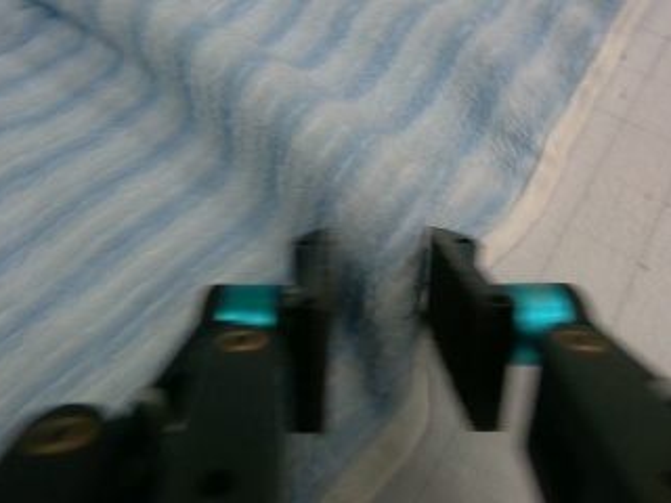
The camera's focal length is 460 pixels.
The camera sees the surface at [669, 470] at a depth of 4.6 cm.
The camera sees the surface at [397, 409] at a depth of 8.7 cm.
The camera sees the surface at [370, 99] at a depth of 12.8 cm.
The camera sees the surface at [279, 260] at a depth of 9.9 cm.
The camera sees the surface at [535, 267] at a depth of 11.8 cm.
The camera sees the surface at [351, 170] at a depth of 10.2 cm.
